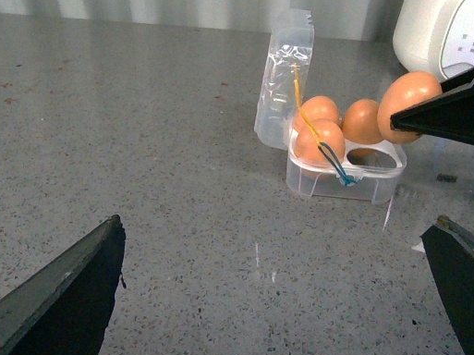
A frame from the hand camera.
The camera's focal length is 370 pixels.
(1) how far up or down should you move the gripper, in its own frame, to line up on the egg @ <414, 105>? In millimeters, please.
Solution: 31 down
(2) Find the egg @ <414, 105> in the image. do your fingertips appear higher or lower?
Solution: lower
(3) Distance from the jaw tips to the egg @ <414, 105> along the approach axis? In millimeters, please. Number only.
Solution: 160
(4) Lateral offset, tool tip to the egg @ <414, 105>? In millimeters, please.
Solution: 112 right
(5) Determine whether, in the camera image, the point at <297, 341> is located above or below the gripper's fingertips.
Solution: below
